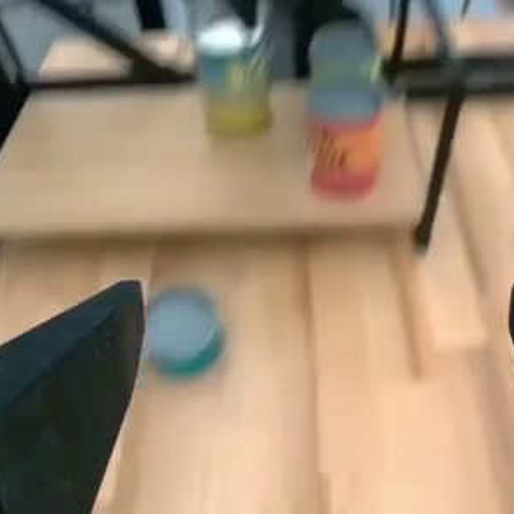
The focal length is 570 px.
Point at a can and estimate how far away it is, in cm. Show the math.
Pixel: (235, 80)
Endpoints: (200, 83), (267, 74)
Size in pixels = sqrt((267 - 200)**2 + (83 - 74)**2) = 68 px
Physical size ~ 6.3 cm
Distance from the camera = focal length * physical size / size in pixels = 570 * 6.3 / 68 = 52.8 cm
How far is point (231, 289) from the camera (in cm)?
48.4
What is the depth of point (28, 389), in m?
0.066
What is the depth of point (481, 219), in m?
0.523
